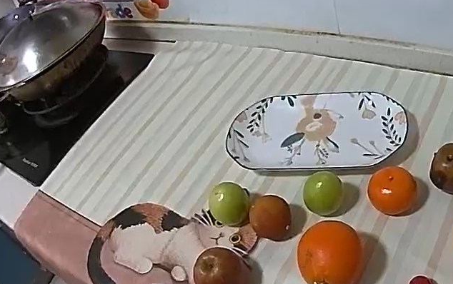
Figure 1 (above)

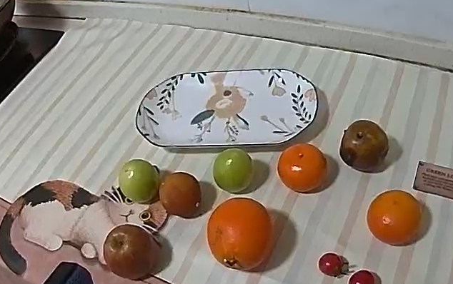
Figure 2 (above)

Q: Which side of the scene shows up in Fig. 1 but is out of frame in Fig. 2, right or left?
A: Left.
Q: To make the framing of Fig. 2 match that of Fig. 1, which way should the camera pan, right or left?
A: Left.
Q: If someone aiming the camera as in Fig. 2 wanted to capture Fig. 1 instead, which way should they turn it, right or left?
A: Left.
